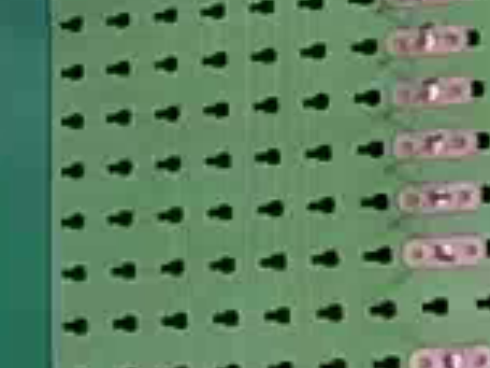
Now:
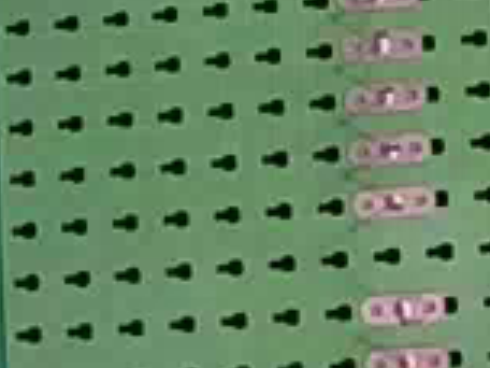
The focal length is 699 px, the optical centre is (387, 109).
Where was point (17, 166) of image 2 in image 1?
[67, 208]
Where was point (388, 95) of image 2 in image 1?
[437, 142]
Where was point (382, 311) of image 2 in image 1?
[430, 363]
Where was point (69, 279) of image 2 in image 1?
[117, 323]
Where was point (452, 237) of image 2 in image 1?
out of view
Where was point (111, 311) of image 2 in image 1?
[157, 357]
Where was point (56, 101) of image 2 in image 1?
[107, 145]
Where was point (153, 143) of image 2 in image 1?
[200, 188]
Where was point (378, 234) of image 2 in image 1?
[427, 283]
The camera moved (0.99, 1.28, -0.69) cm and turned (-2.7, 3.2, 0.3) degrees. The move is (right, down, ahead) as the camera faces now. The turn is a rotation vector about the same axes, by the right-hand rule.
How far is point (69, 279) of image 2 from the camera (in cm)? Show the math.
Same point in image 1: (117, 323)
Lens distortion: small
Corrected for the turn = (117, 323) rotated by (2.7, -3.2, -0.3) degrees = (76, 294)
Disparity in y = 294 - 279 = 15 px
Pixels from centre = 294 - 109 = 185 px
Depth = (focal length · move down - pixels from centre · move ahead) / disparity = (699 · 1.28 - 185 · (-0.69)) / 15 = (894.72 - (-127.65)) / 15 = 1022.37 / 15 = 68.2 cm
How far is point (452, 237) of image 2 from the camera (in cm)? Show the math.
Same point in image 1: out of view, so can't triangulate
Estimated depth ≈ 66.0 cm
